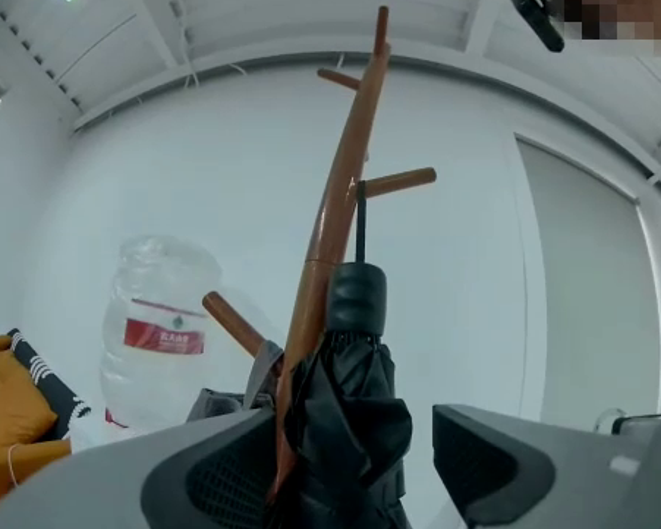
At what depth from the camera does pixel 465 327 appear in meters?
0.562

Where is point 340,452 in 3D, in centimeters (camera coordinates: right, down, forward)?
(0.3, 9.2, 8.6)

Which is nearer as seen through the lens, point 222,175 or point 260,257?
point 260,257

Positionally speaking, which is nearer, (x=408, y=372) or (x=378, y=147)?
(x=408, y=372)

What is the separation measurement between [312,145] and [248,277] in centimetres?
61.7

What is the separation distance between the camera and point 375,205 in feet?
2.494

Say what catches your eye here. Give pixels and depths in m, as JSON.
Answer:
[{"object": "coat stand", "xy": [339, 210], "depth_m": 0.200}, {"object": "folded black umbrella", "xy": [353, 370], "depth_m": 0.105}]

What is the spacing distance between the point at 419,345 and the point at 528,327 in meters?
0.389

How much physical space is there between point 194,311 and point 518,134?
5.915 feet

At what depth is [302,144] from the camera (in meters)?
0.937

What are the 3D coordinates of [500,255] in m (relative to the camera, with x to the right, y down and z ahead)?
(0.578, -0.049, 0.636)

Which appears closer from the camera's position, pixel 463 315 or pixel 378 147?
pixel 463 315

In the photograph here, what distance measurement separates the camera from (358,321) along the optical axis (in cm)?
12.1

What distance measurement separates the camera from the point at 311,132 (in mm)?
965

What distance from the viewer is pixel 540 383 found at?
1.487 feet

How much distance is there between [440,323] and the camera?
0.578 meters

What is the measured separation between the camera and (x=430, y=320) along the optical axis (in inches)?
23.03

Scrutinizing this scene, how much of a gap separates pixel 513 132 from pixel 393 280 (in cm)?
127.6
